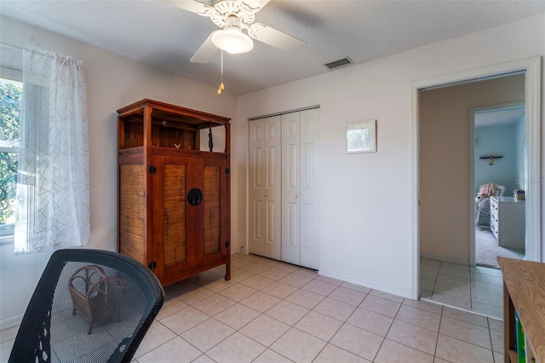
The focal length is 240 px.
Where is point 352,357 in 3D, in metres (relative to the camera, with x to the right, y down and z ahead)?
(0.54, 1.18, 1.62)

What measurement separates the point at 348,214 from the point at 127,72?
112 inches

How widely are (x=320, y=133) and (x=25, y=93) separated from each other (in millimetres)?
2747

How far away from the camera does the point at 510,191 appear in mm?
4824

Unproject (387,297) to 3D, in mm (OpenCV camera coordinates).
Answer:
(1154, 1162, 2428)

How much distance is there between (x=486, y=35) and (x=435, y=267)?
265 centimetres

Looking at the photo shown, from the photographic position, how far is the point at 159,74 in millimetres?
2812

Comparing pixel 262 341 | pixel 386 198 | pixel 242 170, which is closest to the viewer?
pixel 262 341

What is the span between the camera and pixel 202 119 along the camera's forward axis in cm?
265

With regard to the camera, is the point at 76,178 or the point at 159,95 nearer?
the point at 76,178

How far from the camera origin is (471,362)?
1557 millimetres

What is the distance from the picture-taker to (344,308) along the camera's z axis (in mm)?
2234

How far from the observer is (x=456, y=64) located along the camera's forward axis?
2174 mm

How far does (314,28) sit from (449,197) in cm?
294

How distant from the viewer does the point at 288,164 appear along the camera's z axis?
337 centimetres

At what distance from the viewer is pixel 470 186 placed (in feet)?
10.6

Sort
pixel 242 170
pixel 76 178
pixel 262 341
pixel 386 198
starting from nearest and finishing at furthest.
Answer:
1. pixel 262 341
2. pixel 76 178
3. pixel 386 198
4. pixel 242 170

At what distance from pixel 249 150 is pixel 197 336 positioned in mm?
2533

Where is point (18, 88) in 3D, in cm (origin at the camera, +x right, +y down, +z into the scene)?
(-205, -75, 196)

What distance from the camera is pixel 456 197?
3340 millimetres

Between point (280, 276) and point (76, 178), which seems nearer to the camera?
point (76, 178)

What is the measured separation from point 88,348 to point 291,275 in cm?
259
